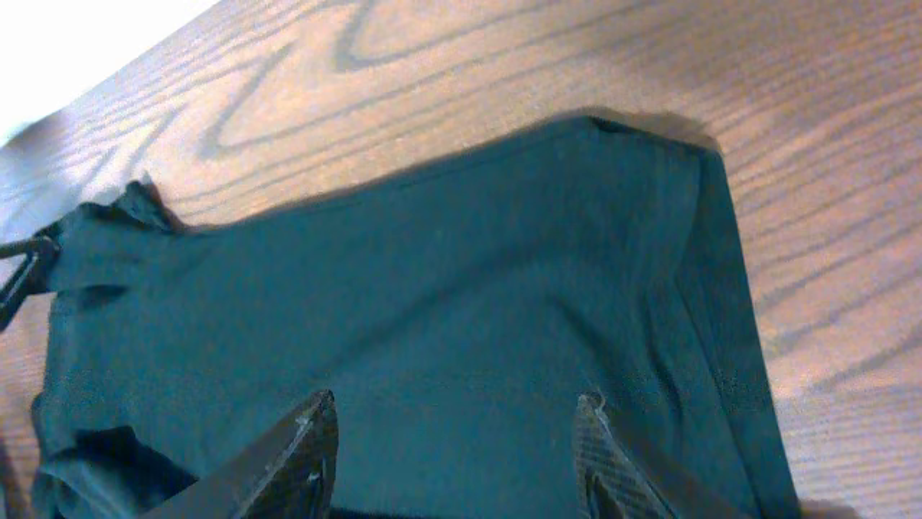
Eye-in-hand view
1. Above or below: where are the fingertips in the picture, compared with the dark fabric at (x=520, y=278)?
below
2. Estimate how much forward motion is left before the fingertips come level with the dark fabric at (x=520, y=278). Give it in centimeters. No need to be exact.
16cm
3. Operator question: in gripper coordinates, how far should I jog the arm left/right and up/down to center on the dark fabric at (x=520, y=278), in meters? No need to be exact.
right: 0.03m; down: 0.05m
